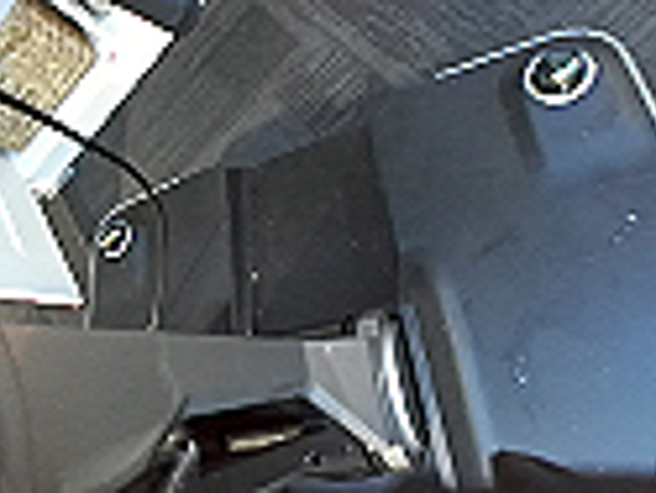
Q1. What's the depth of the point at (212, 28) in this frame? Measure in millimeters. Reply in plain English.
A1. Measured from the camera, the point at (212, 28) is 902 millimeters away.

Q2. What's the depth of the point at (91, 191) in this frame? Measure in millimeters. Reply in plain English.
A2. Measured from the camera, the point at (91, 191) is 879 millimeters away.

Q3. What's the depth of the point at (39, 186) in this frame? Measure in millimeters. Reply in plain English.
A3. Measured from the camera, the point at (39, 186) is 843 millimeters away.

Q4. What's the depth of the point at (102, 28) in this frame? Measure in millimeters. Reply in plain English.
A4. Measured from the camera, the point at (102, 28) is 775 millimeters away.

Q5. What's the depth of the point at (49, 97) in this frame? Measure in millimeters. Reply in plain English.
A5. Measured from the camera, the point at (49, 97) is 770 millimeters away.

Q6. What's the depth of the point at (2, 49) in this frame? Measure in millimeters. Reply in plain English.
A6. Measured from the camera, the point at (2, 49) is 698 millimeters away.

